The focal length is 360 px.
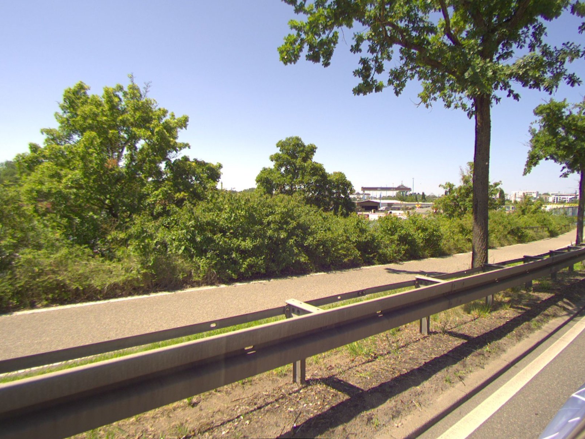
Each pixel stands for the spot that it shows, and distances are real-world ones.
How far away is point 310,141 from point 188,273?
11.7 meters

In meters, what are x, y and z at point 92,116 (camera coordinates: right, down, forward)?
(-4.10, -2.02, 7.40)

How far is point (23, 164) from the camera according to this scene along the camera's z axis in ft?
26.3

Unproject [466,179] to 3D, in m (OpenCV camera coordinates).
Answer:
(11.52, -2.56, 24.02)

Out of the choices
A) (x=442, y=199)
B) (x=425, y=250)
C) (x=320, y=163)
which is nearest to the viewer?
(x=425, y=250)

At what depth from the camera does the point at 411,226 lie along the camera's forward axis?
11.2 m

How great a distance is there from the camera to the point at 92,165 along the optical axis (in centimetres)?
735

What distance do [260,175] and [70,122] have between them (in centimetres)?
867

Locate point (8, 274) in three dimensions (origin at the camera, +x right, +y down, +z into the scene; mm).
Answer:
(-3758, 699, 4814)

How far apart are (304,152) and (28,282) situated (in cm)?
1292

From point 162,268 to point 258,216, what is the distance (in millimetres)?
2264

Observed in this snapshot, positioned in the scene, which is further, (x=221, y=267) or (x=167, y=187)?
(x=167, y=187)

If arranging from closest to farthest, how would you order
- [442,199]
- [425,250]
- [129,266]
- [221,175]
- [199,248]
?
[129,266] → [199,248] → [221,175] → [425,250] → [442,199]

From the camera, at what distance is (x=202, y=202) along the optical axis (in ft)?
22.8

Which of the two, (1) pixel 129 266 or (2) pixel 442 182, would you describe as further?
(2) pixel 442 182

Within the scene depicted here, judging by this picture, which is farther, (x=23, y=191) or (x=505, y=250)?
(x=505, y=250)

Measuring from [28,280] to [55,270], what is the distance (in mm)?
322

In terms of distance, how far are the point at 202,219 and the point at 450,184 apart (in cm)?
2132

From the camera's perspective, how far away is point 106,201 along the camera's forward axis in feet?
27.8

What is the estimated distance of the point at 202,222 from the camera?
6.63 metres

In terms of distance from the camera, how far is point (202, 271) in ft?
20.7

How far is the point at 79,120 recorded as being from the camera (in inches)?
291

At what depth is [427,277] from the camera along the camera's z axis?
25.8 ft
